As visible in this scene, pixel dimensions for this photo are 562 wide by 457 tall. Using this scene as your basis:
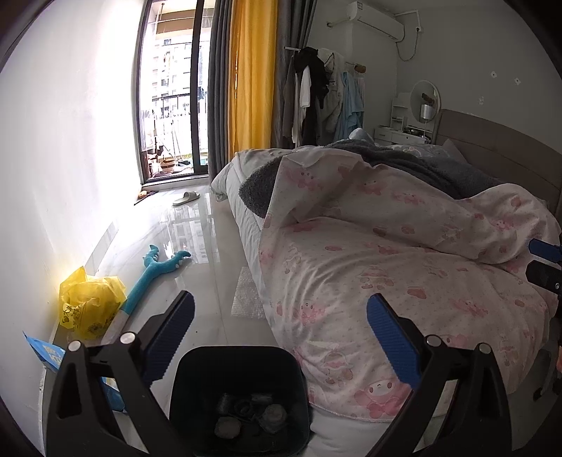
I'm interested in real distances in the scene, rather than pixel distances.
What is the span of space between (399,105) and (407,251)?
8.755 feet

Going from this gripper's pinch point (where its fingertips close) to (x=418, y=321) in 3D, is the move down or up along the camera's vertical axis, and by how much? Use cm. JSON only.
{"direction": "down", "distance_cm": 7.3}

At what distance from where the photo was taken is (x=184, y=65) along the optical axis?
1.917m

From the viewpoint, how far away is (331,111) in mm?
1897

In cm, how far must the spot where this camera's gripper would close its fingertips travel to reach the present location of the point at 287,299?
25.4

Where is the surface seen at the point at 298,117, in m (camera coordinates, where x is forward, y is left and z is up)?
(1.697, -0.169, 1.005)

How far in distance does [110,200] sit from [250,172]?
43.36 inches

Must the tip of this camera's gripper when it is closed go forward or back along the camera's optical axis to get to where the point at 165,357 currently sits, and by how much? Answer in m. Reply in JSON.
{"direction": "back", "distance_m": 0.053}

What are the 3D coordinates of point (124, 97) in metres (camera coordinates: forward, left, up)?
(1.236, 1.348, 1.176)

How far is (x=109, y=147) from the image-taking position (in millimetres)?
1100

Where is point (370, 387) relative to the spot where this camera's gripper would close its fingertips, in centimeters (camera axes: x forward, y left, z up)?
(4.6, -10.0, -13.4)

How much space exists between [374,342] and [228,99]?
1933mm

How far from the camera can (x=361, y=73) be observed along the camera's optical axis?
1.727 m

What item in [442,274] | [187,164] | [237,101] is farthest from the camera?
[187,164]

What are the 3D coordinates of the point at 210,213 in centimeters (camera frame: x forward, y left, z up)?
(148.9, 48.8, 14.2)

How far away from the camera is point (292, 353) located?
0.369 meters

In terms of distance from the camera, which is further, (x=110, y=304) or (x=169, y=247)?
(x=169, y=247)

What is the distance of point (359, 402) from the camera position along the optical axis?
175mm

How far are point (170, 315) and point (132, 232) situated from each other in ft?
4.859

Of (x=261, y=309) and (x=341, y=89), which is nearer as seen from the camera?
(x=261, y=309)

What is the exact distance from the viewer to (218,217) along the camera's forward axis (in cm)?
143.1

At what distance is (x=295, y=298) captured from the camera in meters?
0.347

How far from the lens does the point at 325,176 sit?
1.341 feet

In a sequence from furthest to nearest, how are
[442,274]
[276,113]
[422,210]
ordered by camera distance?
[276,113] > [422,210] > [442,274]

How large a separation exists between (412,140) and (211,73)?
2052 millimetres

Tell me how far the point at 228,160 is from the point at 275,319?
1.696 metres
